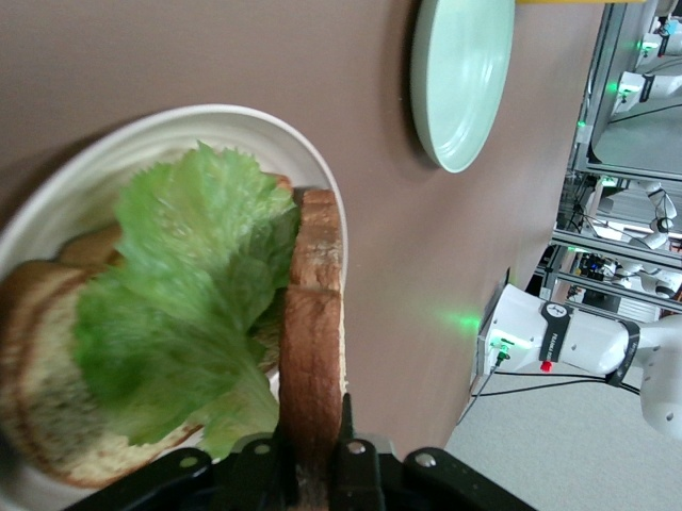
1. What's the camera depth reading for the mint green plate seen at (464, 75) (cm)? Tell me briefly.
I'd say 40.4 centimetres.
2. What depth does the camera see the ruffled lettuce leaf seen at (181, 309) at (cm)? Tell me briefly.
Its depth is about 15.5 centimetres.
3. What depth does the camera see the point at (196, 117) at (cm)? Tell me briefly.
I'd say 17.2 centimetres.
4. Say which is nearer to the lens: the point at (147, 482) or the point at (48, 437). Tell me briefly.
It's the point at (147, 482).
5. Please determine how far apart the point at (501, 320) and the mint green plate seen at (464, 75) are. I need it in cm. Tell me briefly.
Best guess: 58.8 centimetres.
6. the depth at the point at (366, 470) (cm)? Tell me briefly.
10.5 centimetres.
